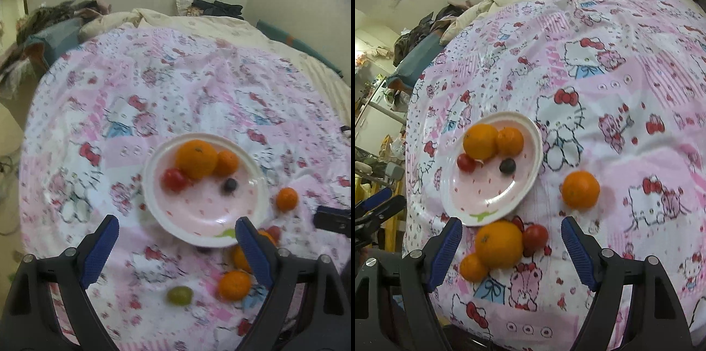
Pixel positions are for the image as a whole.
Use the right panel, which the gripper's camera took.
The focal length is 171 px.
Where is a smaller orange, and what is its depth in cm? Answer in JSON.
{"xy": [510, 141], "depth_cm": 24.2}
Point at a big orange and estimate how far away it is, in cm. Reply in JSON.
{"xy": [498, 245], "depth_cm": 17.8}
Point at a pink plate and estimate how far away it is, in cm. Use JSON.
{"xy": [488, 196], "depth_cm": 26.1}
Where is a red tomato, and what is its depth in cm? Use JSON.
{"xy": [466, 163], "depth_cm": 28.6}
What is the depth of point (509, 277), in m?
0.191
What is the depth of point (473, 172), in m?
0.299
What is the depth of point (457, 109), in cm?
39.2
